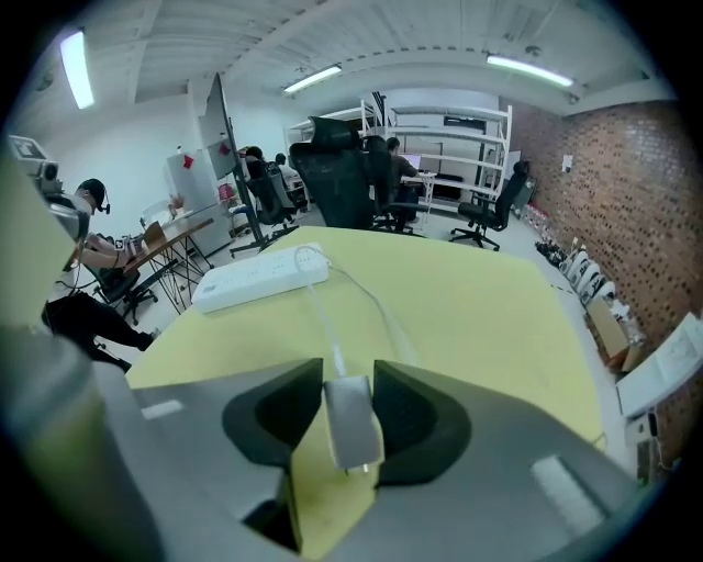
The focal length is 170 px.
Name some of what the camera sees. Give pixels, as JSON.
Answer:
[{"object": "thin white cable", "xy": [337, 357]}, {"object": "white charger", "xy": [353, 423]}]

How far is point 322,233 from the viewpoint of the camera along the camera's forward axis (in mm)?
398

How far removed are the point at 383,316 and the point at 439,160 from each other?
447.0cm

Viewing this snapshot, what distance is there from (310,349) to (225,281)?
0.173m

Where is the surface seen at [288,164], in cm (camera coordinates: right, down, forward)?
(-128.0, -239.3, 290.5)

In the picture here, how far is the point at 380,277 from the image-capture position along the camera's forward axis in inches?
9.74

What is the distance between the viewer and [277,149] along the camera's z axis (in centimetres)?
291.9

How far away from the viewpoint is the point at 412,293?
0.216m

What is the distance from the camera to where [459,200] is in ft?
10.152

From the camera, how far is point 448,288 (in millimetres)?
218

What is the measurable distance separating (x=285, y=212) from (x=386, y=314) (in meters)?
1.903

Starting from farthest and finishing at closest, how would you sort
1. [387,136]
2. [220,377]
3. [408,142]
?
[408,142], [387,136], [220,377]

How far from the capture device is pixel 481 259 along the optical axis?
0.268 meters

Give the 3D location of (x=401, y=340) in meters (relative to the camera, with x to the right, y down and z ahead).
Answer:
(0.053, 0.064, 0.163)

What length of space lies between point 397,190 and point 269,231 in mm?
2016

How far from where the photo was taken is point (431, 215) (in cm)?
261.8

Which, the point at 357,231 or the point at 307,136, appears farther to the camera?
the point at 307,136

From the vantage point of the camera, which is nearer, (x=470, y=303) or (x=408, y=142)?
(x=470, y=303)
